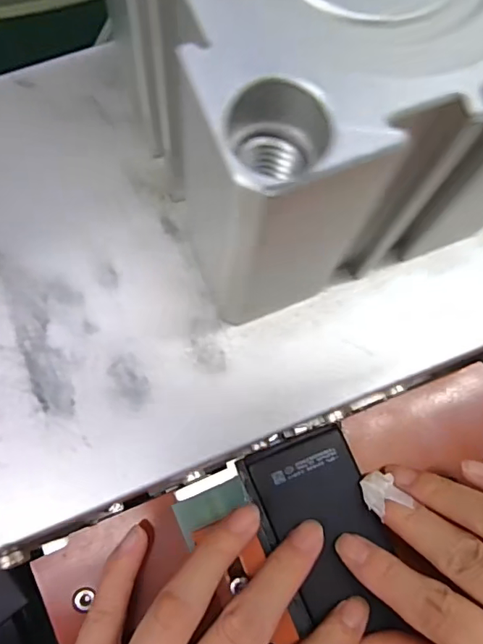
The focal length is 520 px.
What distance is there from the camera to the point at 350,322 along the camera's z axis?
92mm

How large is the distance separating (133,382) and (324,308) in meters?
0.036

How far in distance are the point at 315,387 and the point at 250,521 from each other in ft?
0.387

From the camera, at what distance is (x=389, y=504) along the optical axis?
197 millimetres

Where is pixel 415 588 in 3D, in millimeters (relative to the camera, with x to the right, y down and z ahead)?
(63, 97, 176)

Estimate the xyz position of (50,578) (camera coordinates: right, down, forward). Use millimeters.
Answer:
(-77, 102, 192)

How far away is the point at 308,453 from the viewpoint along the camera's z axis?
0.692ft

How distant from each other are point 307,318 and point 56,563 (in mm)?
165

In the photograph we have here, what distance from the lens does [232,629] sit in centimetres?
16.2

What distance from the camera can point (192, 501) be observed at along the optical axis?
7.82 inches

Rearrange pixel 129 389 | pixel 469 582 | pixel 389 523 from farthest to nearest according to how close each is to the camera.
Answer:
pixel 389 523, pixel 469 582, pixel 129 389

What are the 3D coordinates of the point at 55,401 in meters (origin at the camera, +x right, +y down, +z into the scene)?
(-0.031, 0.013, 0.084)

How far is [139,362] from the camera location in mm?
88

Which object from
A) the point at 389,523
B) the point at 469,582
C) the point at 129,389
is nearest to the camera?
the point at 129,389

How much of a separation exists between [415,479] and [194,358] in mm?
150

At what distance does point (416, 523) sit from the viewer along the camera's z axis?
19.0 cm

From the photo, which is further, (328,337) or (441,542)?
(441,542)

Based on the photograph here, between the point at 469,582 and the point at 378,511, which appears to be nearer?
the point at 469,582

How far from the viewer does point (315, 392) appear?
0.286 feet

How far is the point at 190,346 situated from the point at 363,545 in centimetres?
14.4

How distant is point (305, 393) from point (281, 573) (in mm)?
122

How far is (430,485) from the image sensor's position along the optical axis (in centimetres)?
19.7
